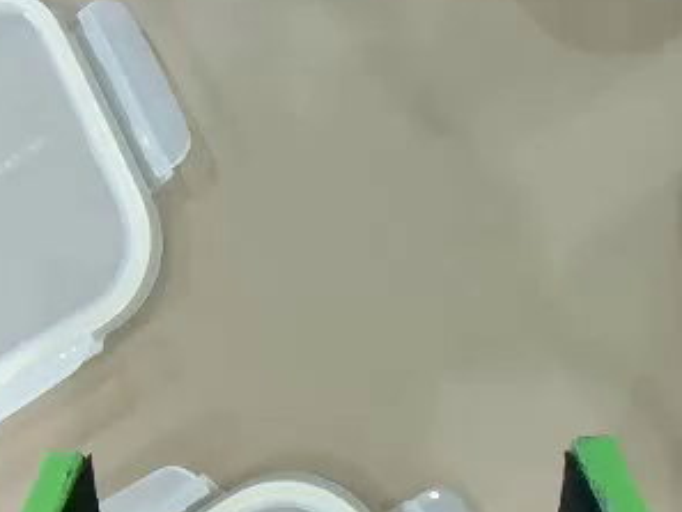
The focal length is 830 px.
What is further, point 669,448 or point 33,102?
point 33,102

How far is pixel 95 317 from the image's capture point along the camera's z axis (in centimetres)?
25.3

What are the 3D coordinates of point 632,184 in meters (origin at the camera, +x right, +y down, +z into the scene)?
(0.091, -0.022, 0.249)

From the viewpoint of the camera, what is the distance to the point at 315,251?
0.256 m

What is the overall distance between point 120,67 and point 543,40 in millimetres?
137

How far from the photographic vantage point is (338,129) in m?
0.259

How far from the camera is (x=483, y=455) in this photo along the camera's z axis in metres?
0.246

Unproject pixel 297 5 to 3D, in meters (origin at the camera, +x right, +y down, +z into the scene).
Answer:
(-0.014, -0.082, 0.264)

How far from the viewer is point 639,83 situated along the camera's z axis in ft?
0.826

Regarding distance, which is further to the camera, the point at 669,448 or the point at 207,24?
the point at 207,24

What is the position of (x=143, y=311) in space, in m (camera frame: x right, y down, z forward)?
(-0.063, 0.018, 0.260)

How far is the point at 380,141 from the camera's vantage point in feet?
0.846

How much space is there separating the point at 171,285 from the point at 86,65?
80mm

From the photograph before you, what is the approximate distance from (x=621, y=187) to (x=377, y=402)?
0.101 m

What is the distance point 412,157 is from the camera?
0.841 feet

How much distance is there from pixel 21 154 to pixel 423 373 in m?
0.148

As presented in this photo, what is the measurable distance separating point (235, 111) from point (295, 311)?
0.067 m

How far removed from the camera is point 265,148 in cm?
26.1

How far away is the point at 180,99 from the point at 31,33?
2.35 inches

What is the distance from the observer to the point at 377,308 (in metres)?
0.253
